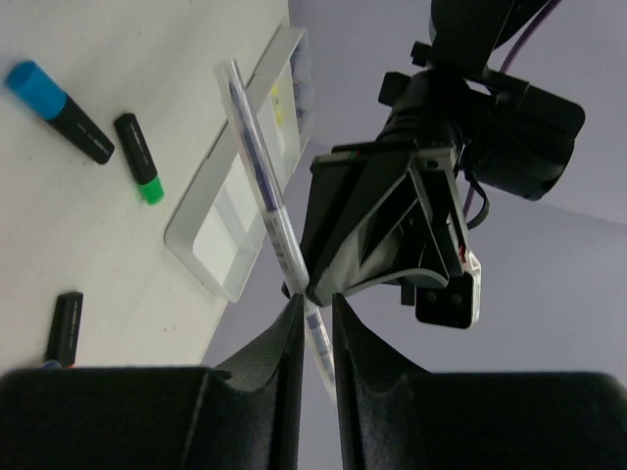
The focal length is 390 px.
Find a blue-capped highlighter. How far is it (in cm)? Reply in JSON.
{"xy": [29, 82], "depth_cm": 25.8}
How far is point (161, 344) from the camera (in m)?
0.58
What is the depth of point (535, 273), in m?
0.87
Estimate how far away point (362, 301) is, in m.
0.84
